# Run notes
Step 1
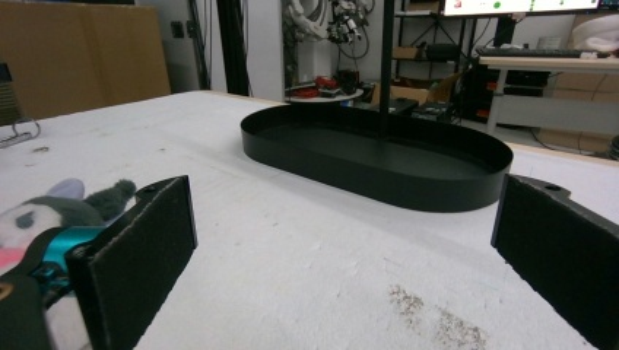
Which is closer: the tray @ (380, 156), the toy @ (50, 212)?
the toy

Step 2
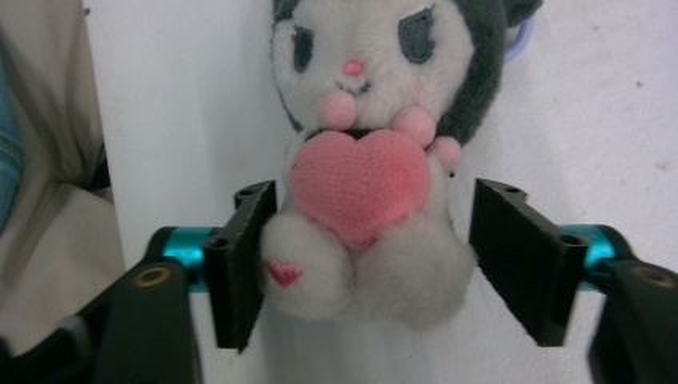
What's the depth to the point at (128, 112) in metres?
I'd say 0.131 meters.

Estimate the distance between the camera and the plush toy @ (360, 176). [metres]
The depth is 0.068 meters.

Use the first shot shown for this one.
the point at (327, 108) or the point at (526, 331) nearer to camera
The point at (526, 331), by the look of it.

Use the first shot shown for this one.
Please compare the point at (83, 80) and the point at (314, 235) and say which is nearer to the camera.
Looks like the point at (314, 235).

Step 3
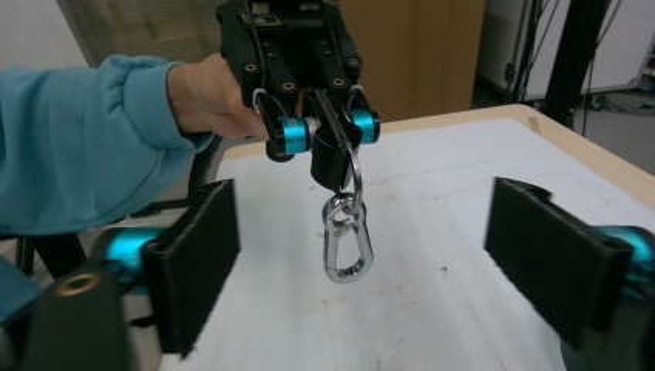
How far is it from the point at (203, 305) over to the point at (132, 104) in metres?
Approximately 0.248 meters.

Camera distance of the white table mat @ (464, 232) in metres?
Approximately 0.363 meters.

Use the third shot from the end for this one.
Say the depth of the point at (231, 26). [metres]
1.402 meters.

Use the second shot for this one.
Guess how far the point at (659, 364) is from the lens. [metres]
Estimated at 0.046 meters.

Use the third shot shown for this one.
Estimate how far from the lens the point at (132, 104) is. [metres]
I'd say 0.268 meters.

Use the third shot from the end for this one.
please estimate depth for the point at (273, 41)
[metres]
2.638 meters from the camera.

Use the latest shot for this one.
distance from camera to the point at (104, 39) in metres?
The camera is 2.185 meters from the point at (104, 39).

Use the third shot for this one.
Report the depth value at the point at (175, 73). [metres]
Maybe 0.258 meters.

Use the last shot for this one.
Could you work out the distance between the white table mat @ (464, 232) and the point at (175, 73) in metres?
I get 0.317 meters.

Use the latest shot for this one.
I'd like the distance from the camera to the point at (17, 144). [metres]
The depth is 0.277 meters.

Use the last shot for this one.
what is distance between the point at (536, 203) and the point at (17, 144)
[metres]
About 0.367 meters, straight-line.

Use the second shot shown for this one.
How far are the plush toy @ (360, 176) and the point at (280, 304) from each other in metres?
It's about 0.030 meters.

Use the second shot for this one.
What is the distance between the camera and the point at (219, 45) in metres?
That's 0.136 meters.

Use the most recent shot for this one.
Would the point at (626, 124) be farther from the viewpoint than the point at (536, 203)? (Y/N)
Y.

